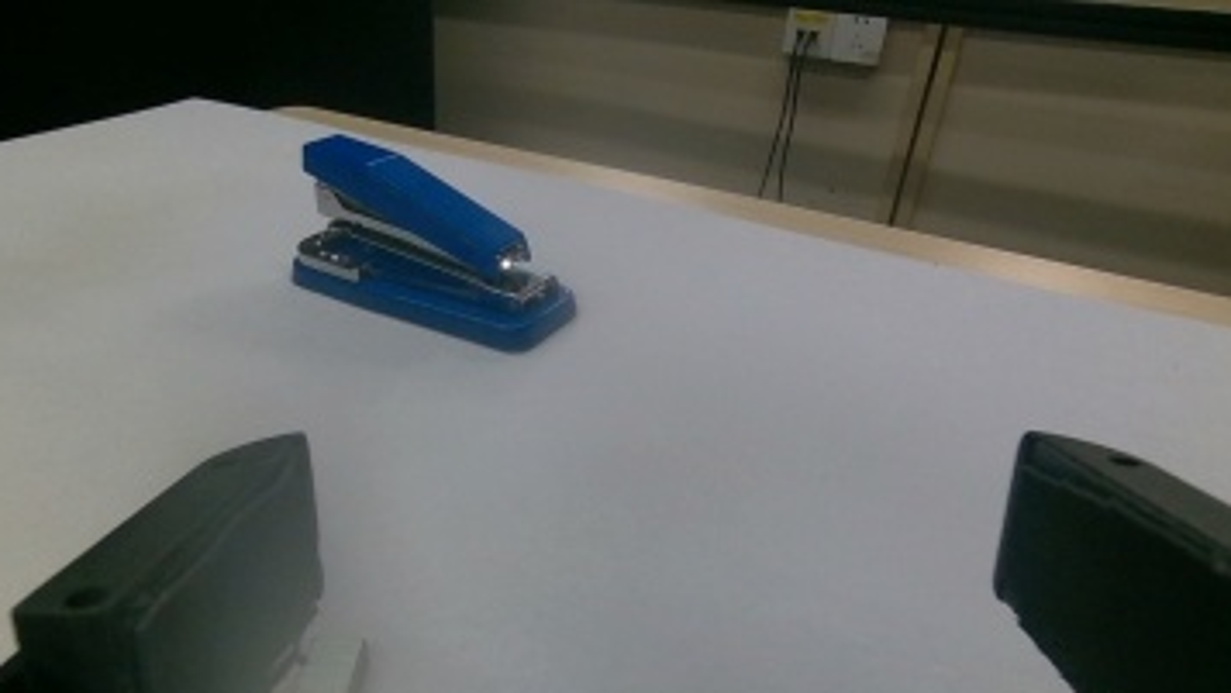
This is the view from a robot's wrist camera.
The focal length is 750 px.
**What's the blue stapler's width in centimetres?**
About 5.9 centimeters.

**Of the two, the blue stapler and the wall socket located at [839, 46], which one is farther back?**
The wall socket.

